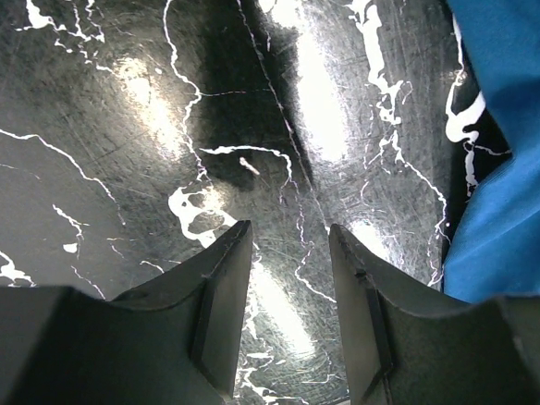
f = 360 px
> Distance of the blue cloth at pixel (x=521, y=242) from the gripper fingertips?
roughly 12.4 centimetres
